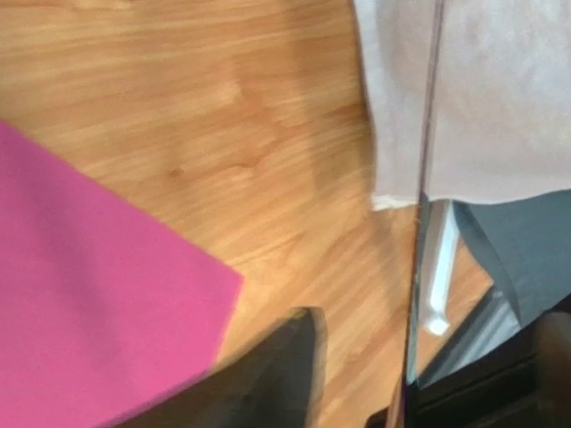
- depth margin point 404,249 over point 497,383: 43.2 centimetres.
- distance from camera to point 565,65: 41.8 centimetres.
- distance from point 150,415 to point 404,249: 51.6 centimetres.
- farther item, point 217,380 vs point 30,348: Point 30,348.
